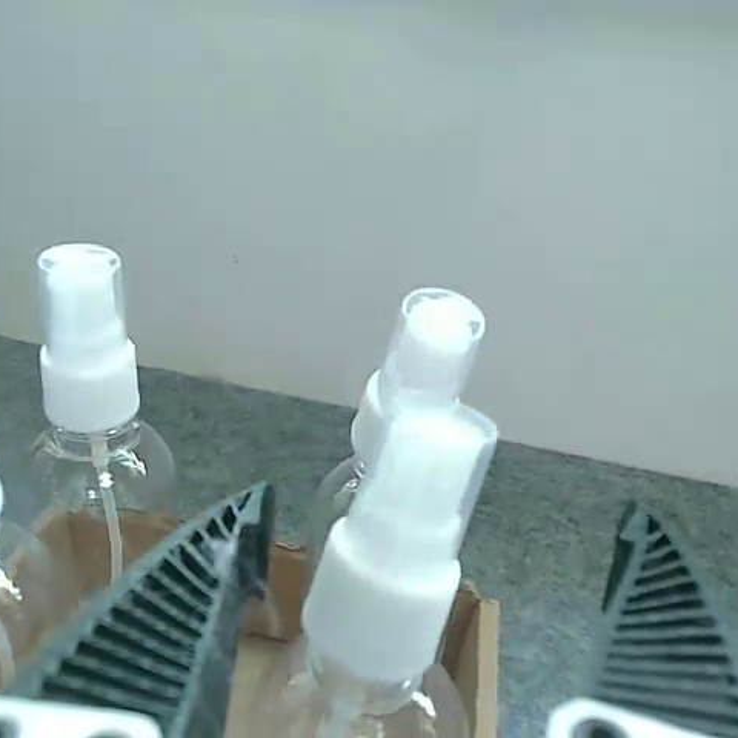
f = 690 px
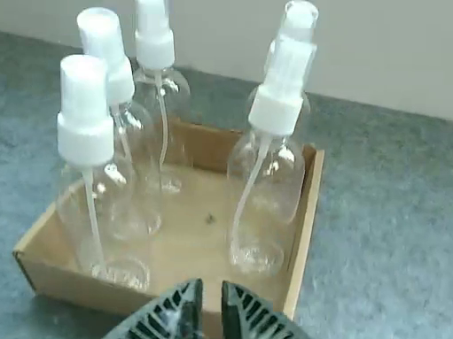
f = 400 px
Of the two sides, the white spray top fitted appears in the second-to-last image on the left.
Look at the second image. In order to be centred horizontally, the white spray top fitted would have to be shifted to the right.
